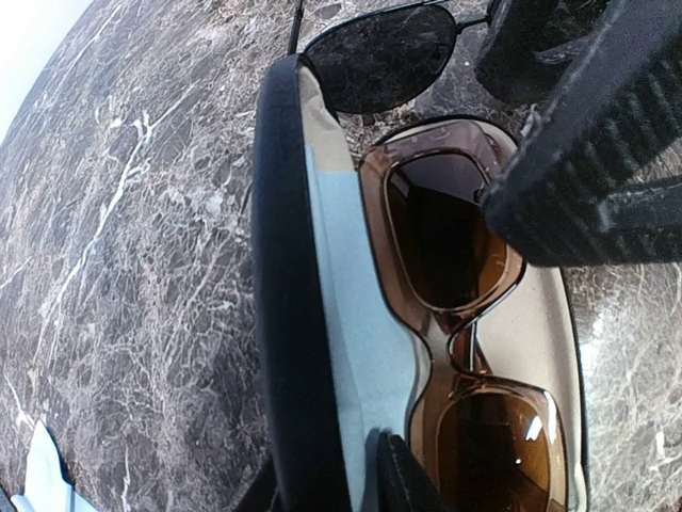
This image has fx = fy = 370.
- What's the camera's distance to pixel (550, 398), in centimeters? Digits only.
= 9.4
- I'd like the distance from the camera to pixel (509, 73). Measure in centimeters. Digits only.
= 7.3
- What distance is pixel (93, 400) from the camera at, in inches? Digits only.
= 6.7
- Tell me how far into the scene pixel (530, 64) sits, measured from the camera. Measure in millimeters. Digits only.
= 69
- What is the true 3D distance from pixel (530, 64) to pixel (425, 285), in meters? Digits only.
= 0.068
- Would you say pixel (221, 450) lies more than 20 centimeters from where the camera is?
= Nope
